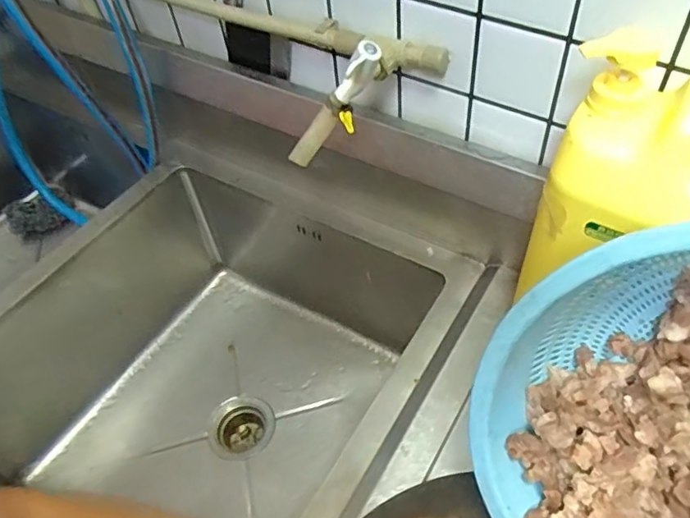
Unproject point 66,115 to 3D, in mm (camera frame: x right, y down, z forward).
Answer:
(-566, -295, 1212)

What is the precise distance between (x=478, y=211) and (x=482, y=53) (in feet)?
0.666

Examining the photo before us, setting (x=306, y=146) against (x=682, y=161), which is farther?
(x=306, y=146)

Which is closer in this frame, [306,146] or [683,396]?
[683,396]

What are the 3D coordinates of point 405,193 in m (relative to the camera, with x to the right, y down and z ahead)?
(0.089, -0.094, 0.799)

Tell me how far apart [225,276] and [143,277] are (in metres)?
0.150

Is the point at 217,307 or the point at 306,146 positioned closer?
the point at 306,146

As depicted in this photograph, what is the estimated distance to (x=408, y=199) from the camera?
2.654 ft

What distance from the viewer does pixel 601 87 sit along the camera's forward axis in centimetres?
47.6

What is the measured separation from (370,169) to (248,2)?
280 millimetres

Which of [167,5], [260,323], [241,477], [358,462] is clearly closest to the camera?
[358,462]

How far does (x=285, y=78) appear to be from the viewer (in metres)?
0.839

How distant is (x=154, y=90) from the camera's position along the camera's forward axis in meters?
0.936

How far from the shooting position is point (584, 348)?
51.5 centimetres

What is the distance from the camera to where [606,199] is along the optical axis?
0.473 m

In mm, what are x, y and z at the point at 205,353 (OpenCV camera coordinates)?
(-251, 172, 1055)

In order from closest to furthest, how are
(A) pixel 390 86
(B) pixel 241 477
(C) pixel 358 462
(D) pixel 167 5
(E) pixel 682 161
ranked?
(E) pixel 682 161
(C) pixel 358 462
(A) pixel 390 86
(D) pixel 167 5
(B) pixel 241 477

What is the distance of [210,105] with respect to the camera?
87.7 centimetres

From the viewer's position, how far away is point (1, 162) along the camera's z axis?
1.316 meters

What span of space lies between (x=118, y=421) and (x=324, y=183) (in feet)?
1.747

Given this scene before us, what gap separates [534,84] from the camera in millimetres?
606

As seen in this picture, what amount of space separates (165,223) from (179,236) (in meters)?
0.042

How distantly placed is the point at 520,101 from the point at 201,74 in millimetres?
489
